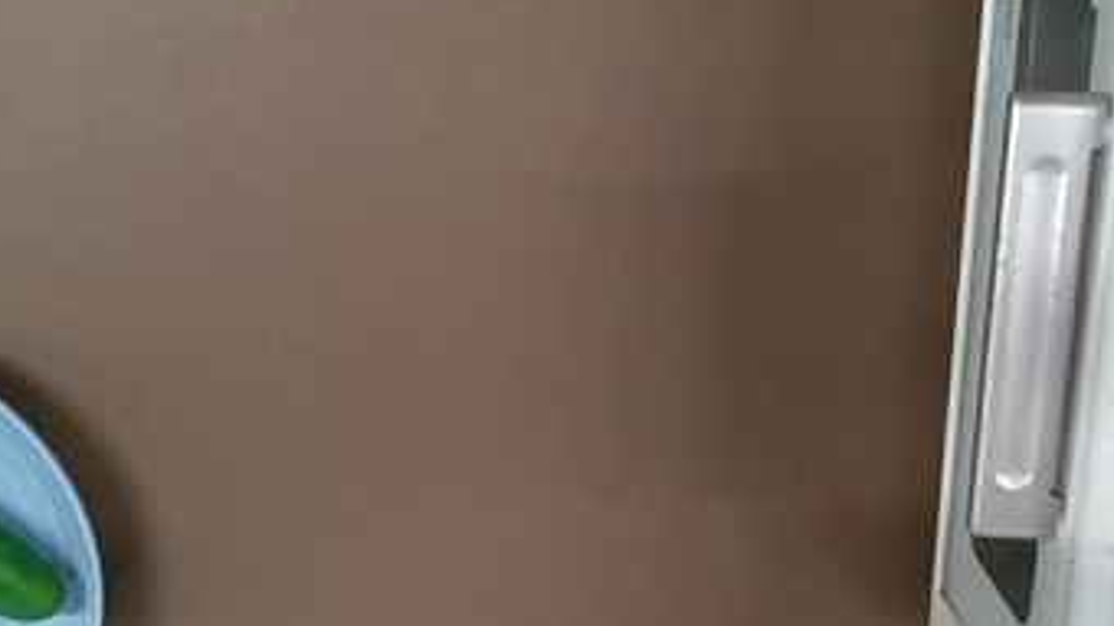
Q: Would cropping away the left half of this picture keep the handle in view?
A: yes
Q: Suppose a sheet of paper hides the photo's left half. Would most of the handle be hidden?
A: no
